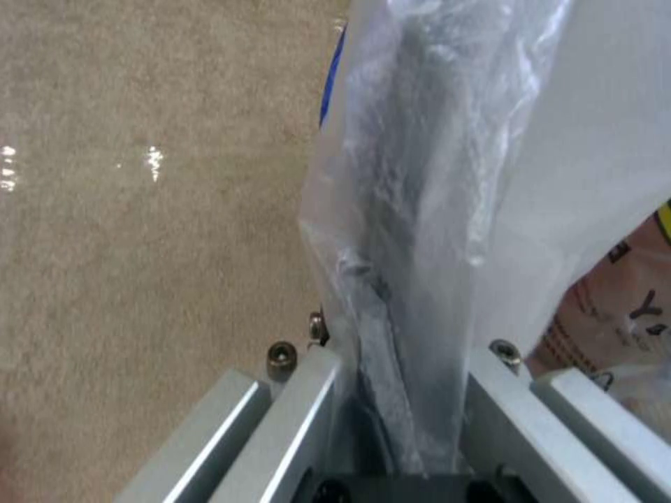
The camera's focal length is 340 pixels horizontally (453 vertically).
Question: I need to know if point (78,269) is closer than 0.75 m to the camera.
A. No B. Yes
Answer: B

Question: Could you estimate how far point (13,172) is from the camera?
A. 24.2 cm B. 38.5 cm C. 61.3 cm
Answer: B

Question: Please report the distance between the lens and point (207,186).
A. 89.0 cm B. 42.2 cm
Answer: B

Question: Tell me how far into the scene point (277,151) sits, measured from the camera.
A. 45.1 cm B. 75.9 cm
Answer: A

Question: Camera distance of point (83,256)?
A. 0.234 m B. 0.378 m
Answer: B

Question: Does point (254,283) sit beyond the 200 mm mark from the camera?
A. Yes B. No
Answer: A

